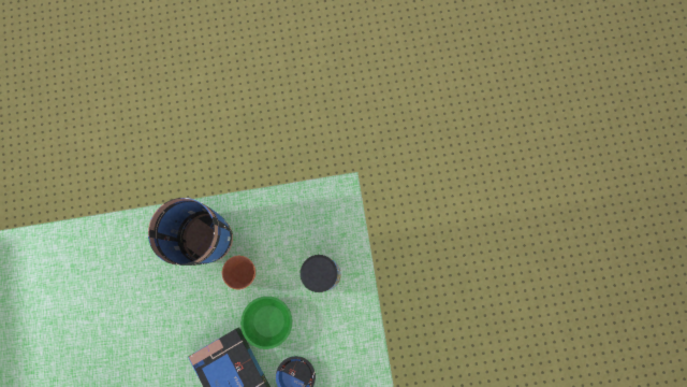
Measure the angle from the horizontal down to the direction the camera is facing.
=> 80°
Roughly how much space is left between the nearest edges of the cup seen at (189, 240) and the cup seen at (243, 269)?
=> 13 millimetres
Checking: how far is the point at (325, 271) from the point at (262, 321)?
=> 189 millimetres
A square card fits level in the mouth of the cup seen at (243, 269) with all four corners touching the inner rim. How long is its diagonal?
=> 50 millimetres
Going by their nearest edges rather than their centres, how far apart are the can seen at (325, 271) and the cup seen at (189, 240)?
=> 129 millimetres
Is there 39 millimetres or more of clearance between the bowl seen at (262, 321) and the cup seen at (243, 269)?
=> no
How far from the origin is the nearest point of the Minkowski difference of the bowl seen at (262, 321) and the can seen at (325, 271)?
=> 51 millimetres
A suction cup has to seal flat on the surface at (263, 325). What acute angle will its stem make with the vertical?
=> 0°
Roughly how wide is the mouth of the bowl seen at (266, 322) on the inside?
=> 74 millimetres
